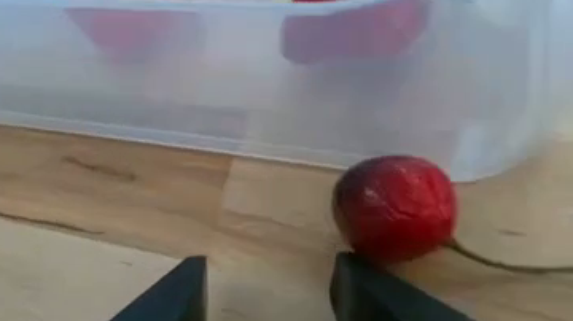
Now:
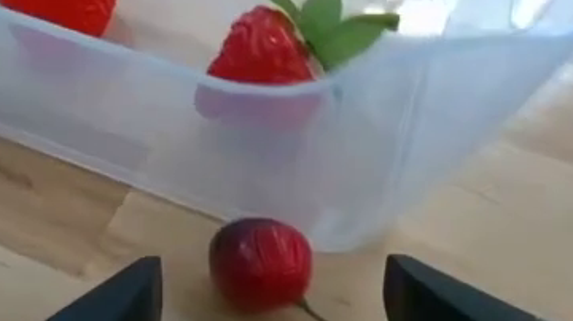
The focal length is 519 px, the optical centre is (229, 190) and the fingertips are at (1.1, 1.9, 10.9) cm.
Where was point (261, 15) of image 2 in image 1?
out of view
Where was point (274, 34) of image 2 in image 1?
out of view
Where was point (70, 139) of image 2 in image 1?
[164, 121]
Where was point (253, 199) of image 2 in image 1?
[375, 139]
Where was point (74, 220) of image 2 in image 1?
[186, 204]
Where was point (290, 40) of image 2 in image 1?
out of view
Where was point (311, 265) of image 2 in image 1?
[455, 199]
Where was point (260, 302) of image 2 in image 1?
[398, 252]
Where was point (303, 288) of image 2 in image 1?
[449, 227]
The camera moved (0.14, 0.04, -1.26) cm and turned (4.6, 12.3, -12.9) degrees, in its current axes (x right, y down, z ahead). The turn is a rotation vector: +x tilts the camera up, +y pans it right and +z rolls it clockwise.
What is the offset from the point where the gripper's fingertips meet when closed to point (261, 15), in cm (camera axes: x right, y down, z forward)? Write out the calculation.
Same point in image 1: out of view, so can't triangulate
Depth by eye ≈ 14.5 cm
Right of the camera = (x - centre x) * depth / focal length = (261 - 229) * 14.5 / 519 = 0.9 cm
Down from the camera = (y - centre y) * depth / focal length = (15 - 190) * 14.5 / 519 = -4.9 cm
From the fingertips = (right, down, depth) - fingertips = (0.9, -4.9, 14.5) - (1.1, 1.9, 10.9) = (-0.2, -6.8, 3.6) cm
Between the fingers? no
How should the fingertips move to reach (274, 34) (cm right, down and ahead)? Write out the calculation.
Same point in image 1: out of view, so can't triangulate
Depth by eye ≈ 14.1 cm
Right of the camera = (x - centre x) * depth / focal length = (274 - 229) * 14.1 / 519 = 1.2 cm
Down from the camera = (y - centre y) * depth / focal length = (34 - 190) * 14.1 / 519 = -4.2 cm
From the fingertips = (right, down, depth) - fingertips = (1.2, -4.2, 14.1) - (1.1, 1.9, 10.9) = (0.1, -6.1, 3.2) cm
Between the fingers? no
